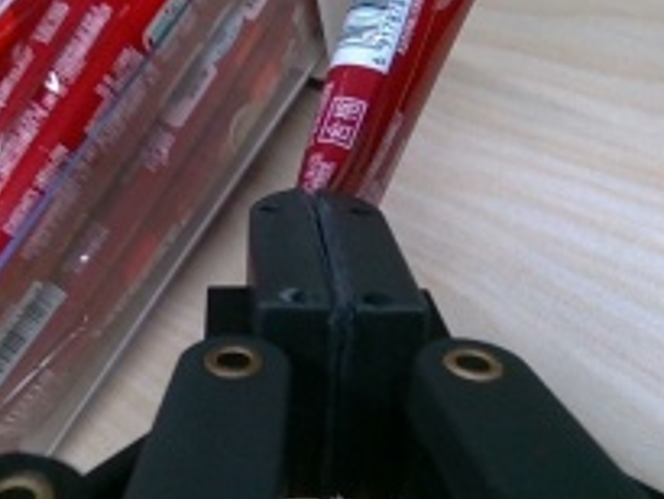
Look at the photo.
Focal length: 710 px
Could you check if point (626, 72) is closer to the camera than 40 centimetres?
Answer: Yes
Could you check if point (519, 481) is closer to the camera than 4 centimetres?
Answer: No
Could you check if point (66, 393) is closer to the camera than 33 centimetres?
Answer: Yes
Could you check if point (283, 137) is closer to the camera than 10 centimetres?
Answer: No
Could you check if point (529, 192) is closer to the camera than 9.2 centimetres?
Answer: No
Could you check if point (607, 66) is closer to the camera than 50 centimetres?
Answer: Yes
